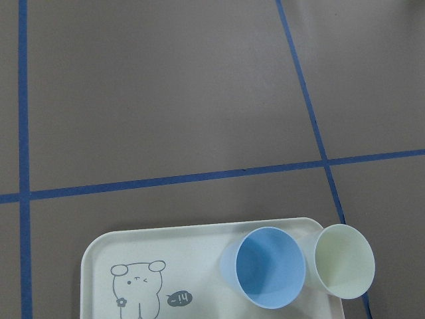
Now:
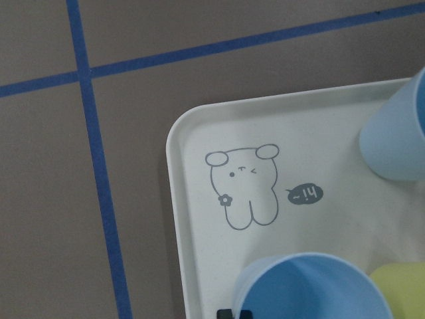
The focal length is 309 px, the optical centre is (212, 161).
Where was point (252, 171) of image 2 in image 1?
[144, 280]
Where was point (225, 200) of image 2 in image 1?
[121, 302]
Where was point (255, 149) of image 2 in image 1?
[149, 263]
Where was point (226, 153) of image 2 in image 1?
[127, 266]
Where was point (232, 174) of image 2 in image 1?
[129, 282]
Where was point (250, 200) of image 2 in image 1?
[139, 302]
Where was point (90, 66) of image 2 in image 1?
[30, 190]
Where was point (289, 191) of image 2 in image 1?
[169, 296]
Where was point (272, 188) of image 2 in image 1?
[157, 294]
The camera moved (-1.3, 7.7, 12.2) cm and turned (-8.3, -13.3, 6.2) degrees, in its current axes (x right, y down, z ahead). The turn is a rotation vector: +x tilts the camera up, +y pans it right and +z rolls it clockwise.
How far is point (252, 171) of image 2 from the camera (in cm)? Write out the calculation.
In image 1: (144, 280)
Lens distortion: small
Without the rotation = (144, 280) rotated by (8.3, 13.3, -6.2) degrees = (228, 232)
Parallax in y = 232 - 171 = 61 px
Pixels from centre = 232 - 161 = 71 px
Depth = (focal length * move down - pixels from centre * move ahead) / parallax = (309 * 7.7 - 71 * 12.2) / 61 = (2379.3 - 866.2) / 61 = 1513.1 / 61 = 24.8 cm
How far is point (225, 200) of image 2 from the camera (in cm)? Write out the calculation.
In image 1: (121, 302)
Lens distortion: small
Without the rotation = (121, 302) rotated by (8.3, 13.3, -6.2) degrees = (210, 252)
Parallax in y = 252 - 200 = 52 px
Pixels from centre = 252 - 161 = 91 px
Depth = (focal length * move down - pixels from centre * move ahead) / parallax = (309 * 7.7 - 91 * 12.2) / 52 = (2379.3 - 1110.2) / 52 = 1269.1 / 52 = 24.4 cm
